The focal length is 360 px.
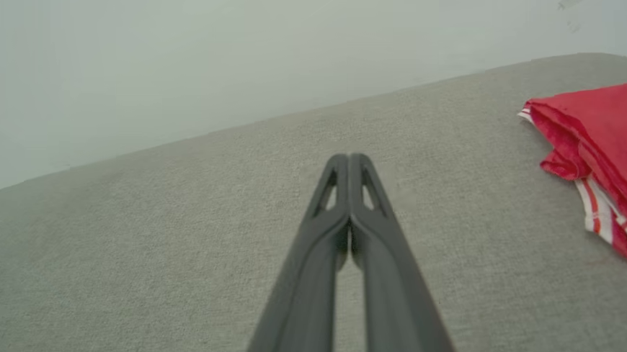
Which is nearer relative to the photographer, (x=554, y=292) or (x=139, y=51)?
(x=554, y=292)

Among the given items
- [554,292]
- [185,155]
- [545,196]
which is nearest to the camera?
[554,292]

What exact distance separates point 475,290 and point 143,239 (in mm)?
285

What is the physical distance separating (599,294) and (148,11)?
72.7 centimetres

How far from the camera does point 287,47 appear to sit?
24.75 inches

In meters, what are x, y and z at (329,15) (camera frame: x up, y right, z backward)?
(0.280, 0.027, -0.589)

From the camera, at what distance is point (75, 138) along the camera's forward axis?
802 mm

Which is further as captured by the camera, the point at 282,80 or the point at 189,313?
the point at 282,80

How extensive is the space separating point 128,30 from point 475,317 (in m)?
0.713

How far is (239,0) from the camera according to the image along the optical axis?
23.35 inches

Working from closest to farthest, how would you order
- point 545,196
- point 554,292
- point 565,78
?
point 554,292
point 545,196
point 565,78

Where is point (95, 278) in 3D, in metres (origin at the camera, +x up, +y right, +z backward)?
(-0.086, -0.183, -0.317)

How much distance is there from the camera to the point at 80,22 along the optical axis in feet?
2.136

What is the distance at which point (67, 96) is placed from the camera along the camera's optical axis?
743 mm

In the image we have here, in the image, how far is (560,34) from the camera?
1.824ft

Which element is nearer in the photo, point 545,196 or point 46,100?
point 545,196

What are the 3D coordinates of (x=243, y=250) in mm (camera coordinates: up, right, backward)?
(-57, -54, -288)

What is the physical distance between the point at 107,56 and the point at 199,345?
2.111 ft

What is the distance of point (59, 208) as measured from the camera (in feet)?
1.513

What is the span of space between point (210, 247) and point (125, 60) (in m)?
0.545

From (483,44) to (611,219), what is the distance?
0.476m

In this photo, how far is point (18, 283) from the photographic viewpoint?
34.9cm

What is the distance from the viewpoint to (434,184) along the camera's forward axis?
282 millimetres
